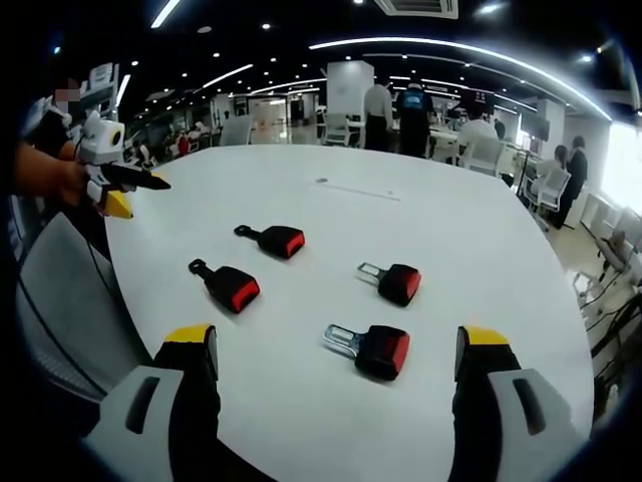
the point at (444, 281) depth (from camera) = 293 millimeters
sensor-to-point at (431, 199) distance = 573 millimeters
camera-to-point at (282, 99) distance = 5474 millimeters
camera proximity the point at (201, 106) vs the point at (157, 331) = The point at (157, 331)
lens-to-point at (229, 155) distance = 1288 millimeters
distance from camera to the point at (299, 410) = 151 millimeters
